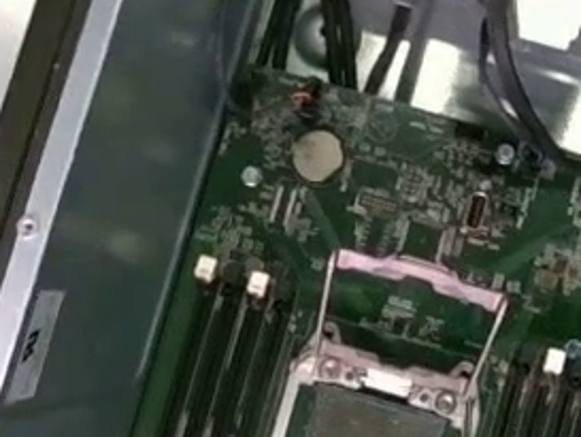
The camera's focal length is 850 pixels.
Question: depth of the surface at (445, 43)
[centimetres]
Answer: 35.3 cm

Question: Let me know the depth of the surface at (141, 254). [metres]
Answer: 0.295 m

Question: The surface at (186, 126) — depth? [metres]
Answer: 0.306 m

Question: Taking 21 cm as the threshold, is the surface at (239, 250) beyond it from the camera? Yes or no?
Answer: yes

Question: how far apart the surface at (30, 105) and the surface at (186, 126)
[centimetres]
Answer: 11.3 cm

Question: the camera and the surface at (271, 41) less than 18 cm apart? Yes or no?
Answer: no

